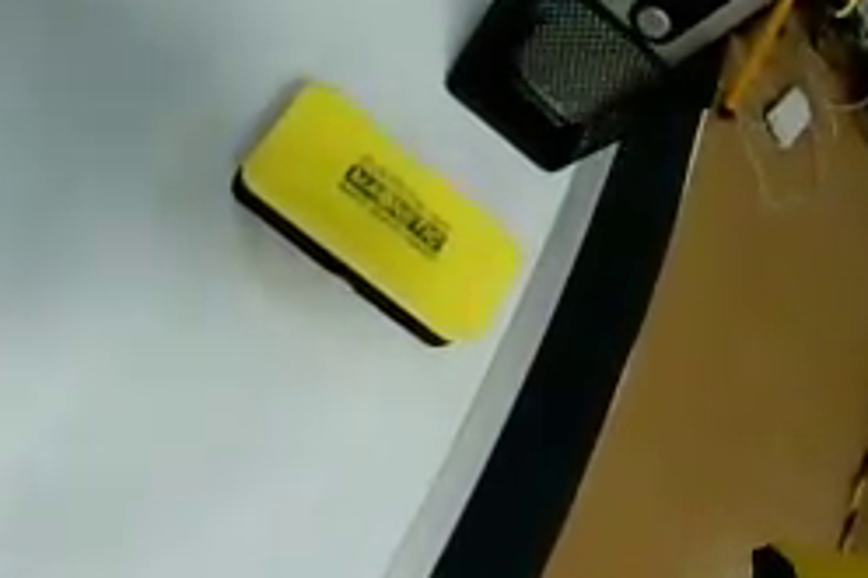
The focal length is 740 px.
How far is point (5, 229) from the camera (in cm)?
24.5
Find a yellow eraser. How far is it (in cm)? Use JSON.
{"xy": [376, 218], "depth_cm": 27.1}
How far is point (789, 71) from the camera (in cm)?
180.5
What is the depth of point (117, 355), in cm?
24.9
